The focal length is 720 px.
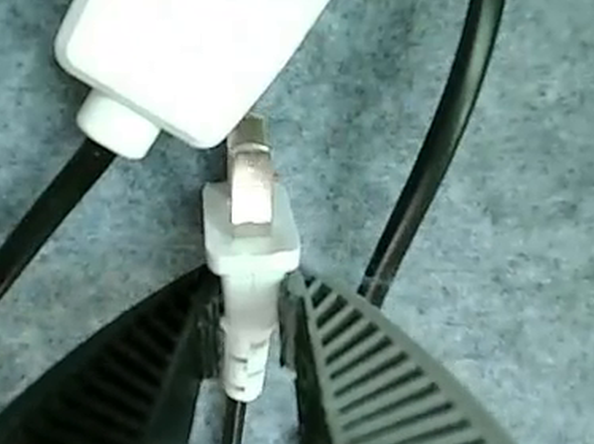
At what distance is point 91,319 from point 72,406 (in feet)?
0.126

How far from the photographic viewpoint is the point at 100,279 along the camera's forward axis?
0.127 metres

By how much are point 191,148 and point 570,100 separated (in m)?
0.067

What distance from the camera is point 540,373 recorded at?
14.8 cm

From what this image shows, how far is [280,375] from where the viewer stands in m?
0.139

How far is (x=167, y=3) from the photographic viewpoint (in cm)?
9.2

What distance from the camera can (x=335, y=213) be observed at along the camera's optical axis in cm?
12.9

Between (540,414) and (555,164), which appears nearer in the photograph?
(555,164)

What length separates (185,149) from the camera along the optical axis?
0.394 ft

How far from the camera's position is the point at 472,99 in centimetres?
10.9

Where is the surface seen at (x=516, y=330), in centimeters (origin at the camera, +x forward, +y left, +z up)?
(14.4, -4.3, -2.1)

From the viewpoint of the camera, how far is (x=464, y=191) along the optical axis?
131 millimetres

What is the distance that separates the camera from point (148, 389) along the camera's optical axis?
0.097 meters

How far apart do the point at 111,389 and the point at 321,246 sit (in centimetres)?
4.9

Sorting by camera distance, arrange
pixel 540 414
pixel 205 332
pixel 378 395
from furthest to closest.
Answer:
1. pixel 540 414
2. pixel 205 332
3. pixel 378 395

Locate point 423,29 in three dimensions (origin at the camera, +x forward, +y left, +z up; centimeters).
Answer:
(11.9, -2.1, 3.2)

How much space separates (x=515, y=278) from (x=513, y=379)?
0.023 meters

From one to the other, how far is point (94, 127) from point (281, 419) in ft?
0.236

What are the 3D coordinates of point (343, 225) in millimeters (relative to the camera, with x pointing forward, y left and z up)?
(130, -8, -1)

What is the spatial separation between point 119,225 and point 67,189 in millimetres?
18

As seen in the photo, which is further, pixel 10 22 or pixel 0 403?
pixel 0 403

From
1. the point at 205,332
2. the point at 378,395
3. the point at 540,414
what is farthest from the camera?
the point at 540,414

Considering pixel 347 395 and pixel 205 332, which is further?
pixel 205 332
